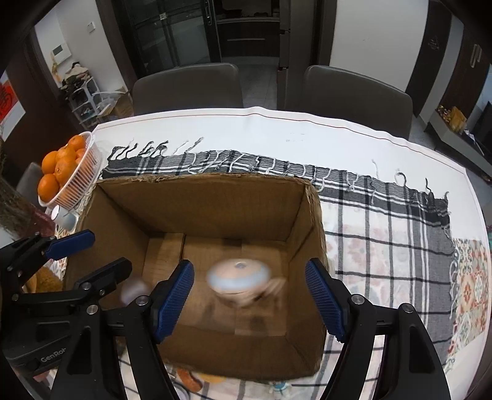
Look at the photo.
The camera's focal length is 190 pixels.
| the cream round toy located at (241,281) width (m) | 0.085 |
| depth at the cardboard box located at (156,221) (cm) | 24.0 |
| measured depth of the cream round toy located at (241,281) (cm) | 23.9 |
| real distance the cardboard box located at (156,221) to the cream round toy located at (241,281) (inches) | 5.6 |
